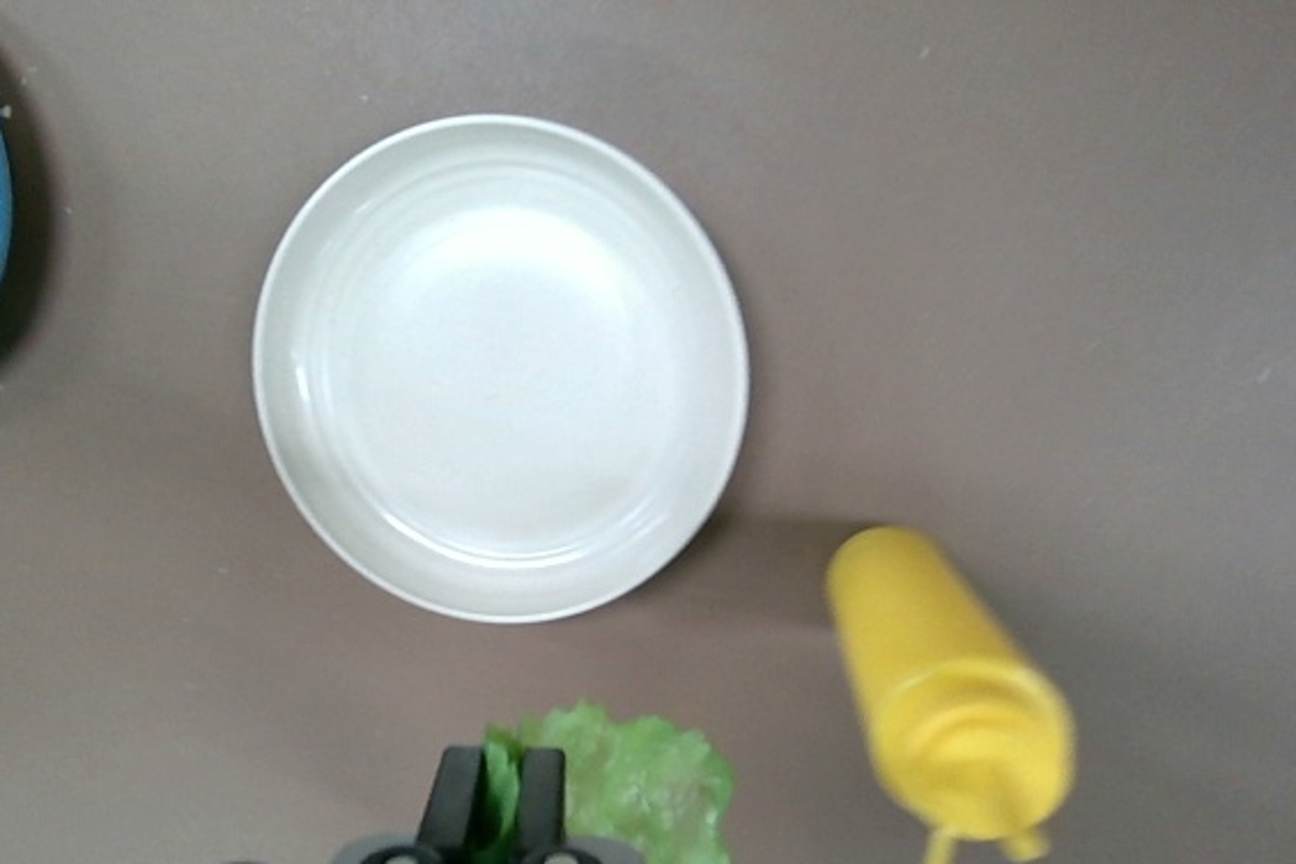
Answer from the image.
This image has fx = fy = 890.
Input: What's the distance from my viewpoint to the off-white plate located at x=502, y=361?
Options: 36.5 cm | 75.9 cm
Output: 36.5 cm
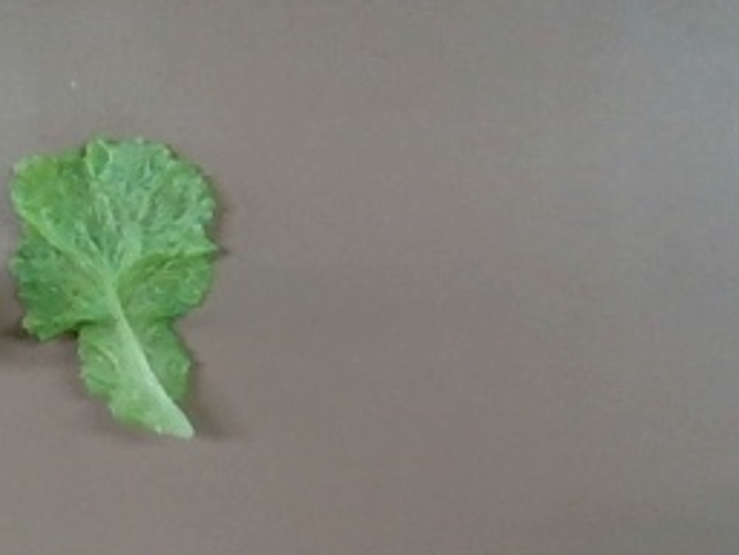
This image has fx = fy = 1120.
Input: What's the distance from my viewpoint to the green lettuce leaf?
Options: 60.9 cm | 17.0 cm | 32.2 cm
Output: 60.9 cm
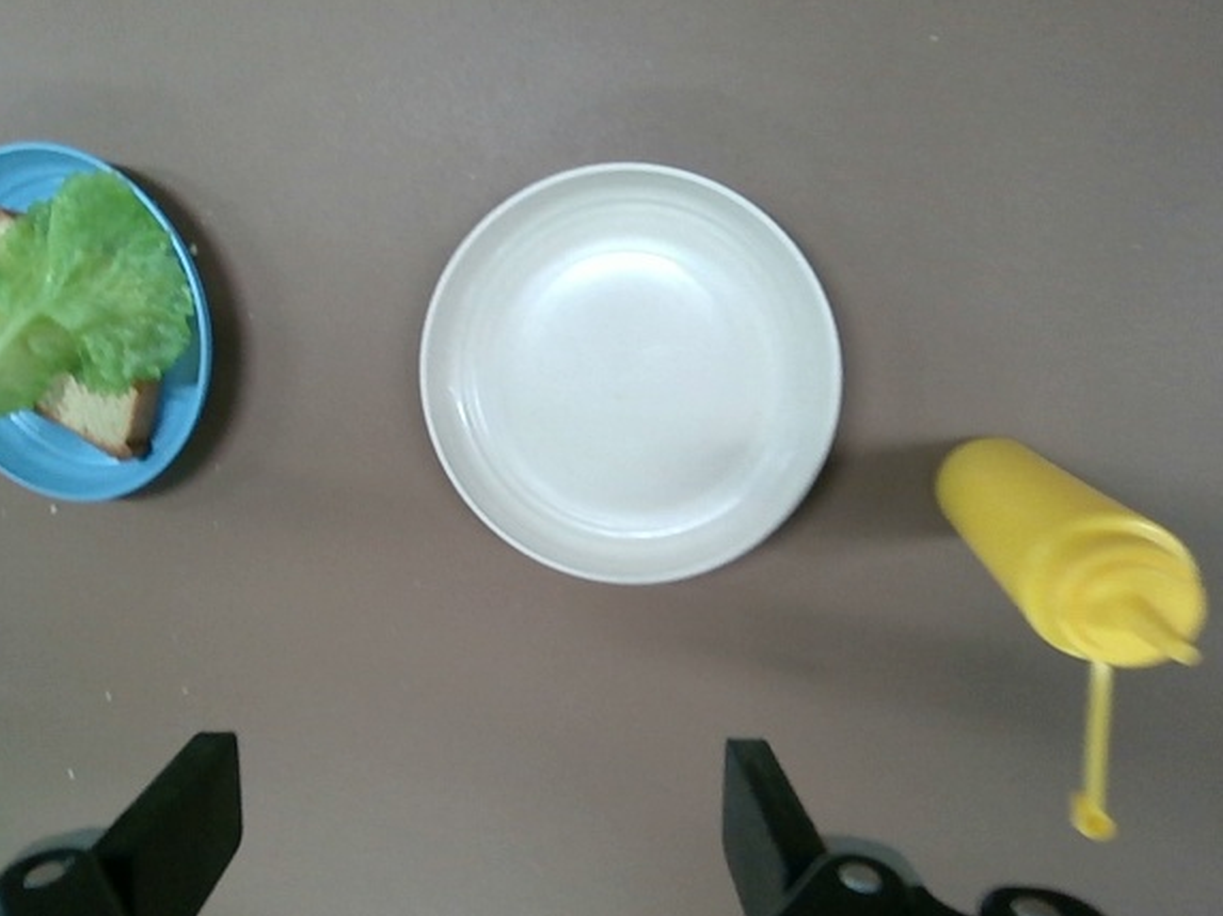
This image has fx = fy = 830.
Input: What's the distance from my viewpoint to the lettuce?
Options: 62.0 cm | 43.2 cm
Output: 43.2 cm
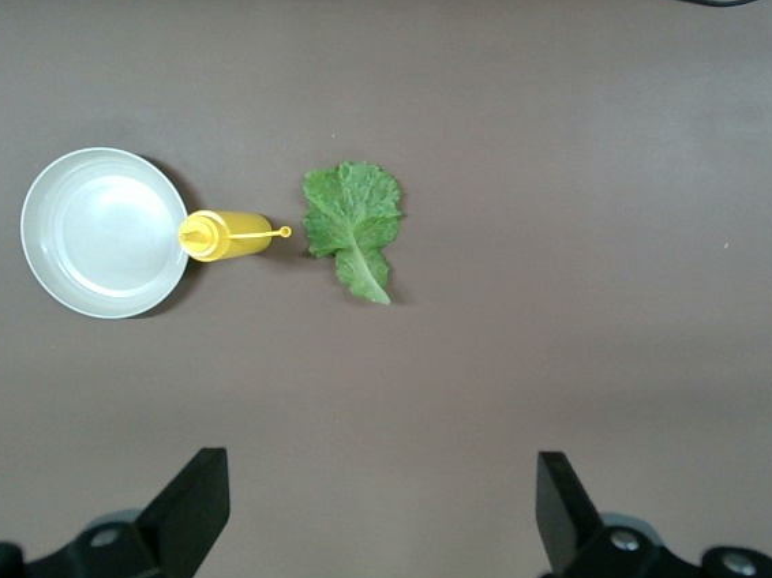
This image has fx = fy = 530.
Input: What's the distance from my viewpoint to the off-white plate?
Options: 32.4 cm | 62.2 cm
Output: 62.2 cm
